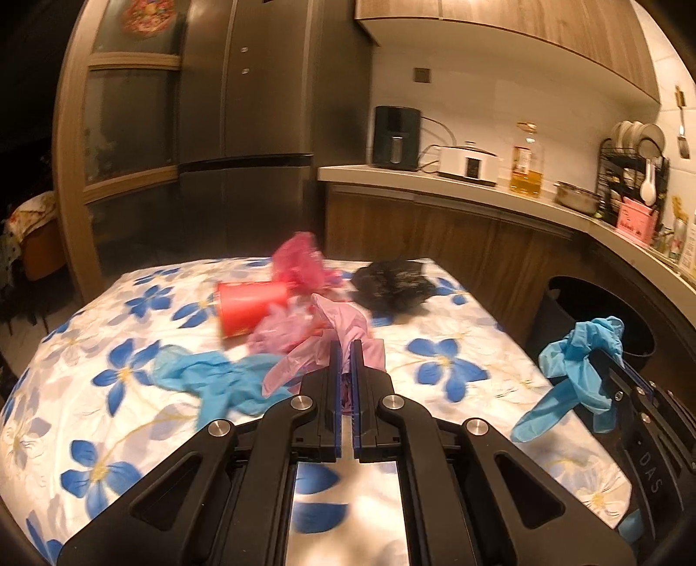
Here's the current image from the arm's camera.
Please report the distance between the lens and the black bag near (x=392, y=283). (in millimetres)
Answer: Approximately 335 mm.
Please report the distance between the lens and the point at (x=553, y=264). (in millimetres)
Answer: The camera is 740 mm from the point at (x=553, y=264).
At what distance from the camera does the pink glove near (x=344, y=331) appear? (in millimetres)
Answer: I'd estimate 132 mm.
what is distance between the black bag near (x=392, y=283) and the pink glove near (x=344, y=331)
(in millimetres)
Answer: I'd say 213 mm.
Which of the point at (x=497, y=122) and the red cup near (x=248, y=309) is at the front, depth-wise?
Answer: The red cup near (x=248, y=309).
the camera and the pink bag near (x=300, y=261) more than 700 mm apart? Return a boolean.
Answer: false
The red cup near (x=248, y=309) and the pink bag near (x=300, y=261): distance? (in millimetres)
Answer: Close to 113 mm.
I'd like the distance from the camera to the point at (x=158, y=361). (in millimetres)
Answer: It's 224 mm away.
